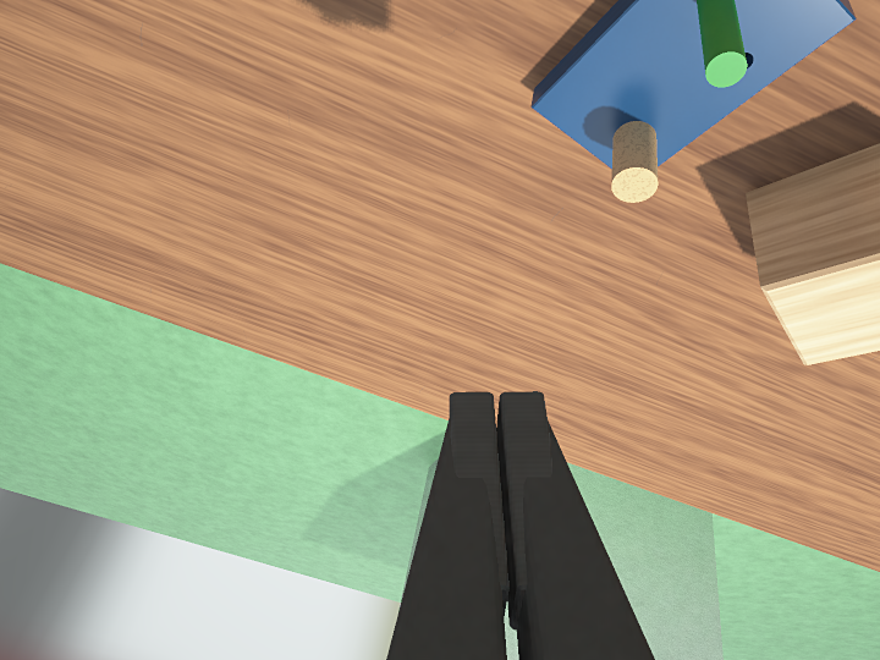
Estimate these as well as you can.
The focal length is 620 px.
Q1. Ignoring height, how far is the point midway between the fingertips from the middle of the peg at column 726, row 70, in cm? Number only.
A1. 5.1

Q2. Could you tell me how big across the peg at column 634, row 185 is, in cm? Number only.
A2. 1.3

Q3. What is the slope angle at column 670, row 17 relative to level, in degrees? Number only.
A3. 0

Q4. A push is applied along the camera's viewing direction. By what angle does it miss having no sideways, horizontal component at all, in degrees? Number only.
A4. 54

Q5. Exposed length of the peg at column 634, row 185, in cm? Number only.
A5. 2.1

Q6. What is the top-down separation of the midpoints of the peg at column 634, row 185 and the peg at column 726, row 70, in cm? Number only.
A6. 4.4

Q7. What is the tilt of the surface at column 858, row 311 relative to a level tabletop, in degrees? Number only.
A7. 0

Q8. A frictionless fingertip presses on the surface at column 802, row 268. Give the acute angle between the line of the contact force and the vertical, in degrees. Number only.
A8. 89

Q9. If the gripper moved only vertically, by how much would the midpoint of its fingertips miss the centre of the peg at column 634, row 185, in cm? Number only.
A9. 3.0

